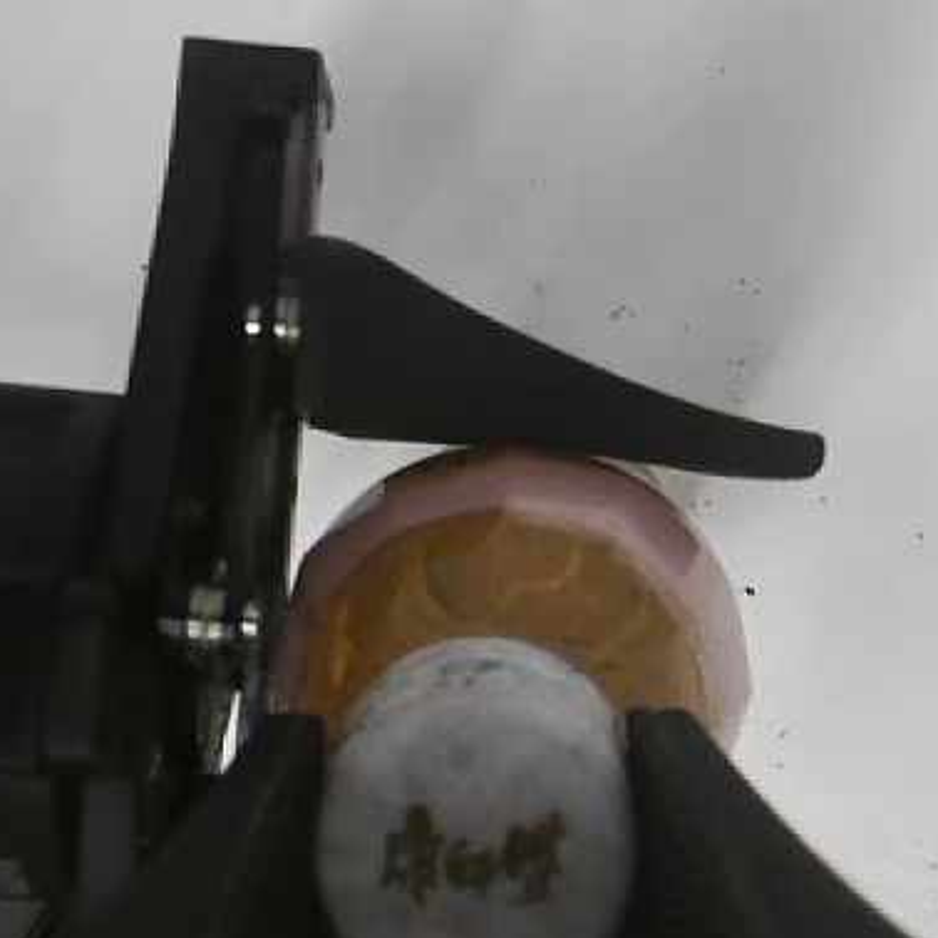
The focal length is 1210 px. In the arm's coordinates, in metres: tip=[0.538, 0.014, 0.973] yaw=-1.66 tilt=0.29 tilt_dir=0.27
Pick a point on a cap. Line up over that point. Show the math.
Cap: pixel (470, 822)
Where the gripper would land: (480, 805)
Error right in the picture ~ 0.000 m
Error up in the picture ~ 0.006 m
Picture right, in the arm's axes = (cos(yaw), sin(yaw)) = (cos(-1.66), sin(-1.66)) = (-0.089, -0.996)
Picture up, in the arm's axes = (-sin(yaw), cos(yaw)) = (0.996, -0.089)
Move = error right * picture right + error up * picture up = 0.000 * (-0.089, -0.996) + 0.006 * (0.996, -0.089) = (0.006, -0.001) m
Target = tip + move = (0.538, 0.014) + (0.006, -0.001) = (0.544, 0.013) m
Distance to move = sqrt(0.006**2 + (-0.001)**2) = 0.006 m
Lined up before the move (within 0.02 m)? 0.006 < 0.02, so yes
